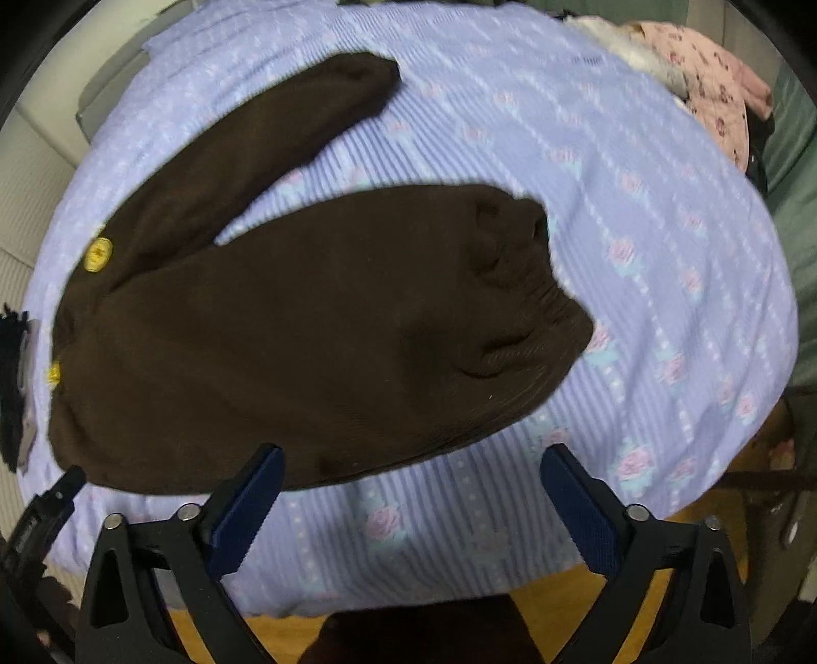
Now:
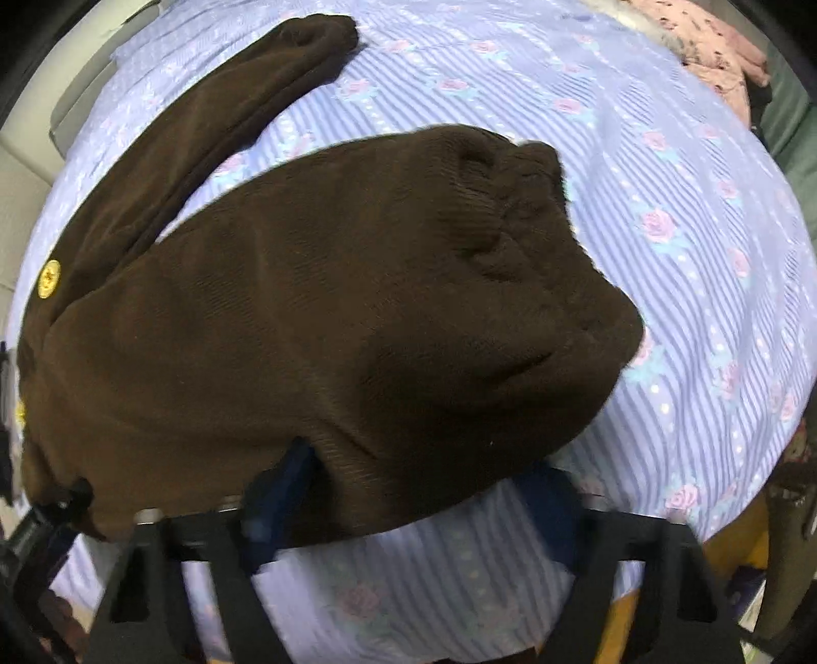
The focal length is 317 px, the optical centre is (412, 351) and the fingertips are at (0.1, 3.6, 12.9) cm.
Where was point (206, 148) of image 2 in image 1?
[270, 161]
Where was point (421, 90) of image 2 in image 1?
[450, 137]
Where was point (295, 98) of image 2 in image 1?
[345, 127]
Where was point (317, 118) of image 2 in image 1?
[368, 152]
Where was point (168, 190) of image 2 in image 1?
[238, 192]
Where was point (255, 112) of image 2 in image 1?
[314, 137]
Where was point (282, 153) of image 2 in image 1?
[341, 179]
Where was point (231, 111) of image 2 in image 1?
[293, 132]
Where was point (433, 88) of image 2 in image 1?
[460, 137]
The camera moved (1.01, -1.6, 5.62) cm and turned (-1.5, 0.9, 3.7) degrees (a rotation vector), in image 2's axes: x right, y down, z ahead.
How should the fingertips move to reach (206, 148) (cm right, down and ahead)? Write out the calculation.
Same point in image 1: (270, 161)
Lens distortion: too large to triangulate
Depth by eye ~ 15.0 cm
Right of the camera ~ -14.4 cm
Down from the camera ~ -14.1 cm
Offset = (right, down, depth) - fingertips = (-14.4, -14.1, 15.0) - (0.1, 3.6, 12.9) = (-14.5, -17.7, 2.1) cm
If I closed now, would that point be between the fingertips? no
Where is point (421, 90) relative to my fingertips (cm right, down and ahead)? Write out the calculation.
Same point in image 1: (450, 137)
Lens distortion: too large to triangulate
Depth by eye ~ 13.7 cm
Right of the camera ~ 0.5 cm
Down from the camera ~ -15.1 cm
Offset = (right, down, depth) - fingertips = (0.5, -15.1, 13.7) - (0.1, 3.6, 12.9) = (0.4, -18.7, 0.8) cm
If I closed now, would that point be between the fingertips? no
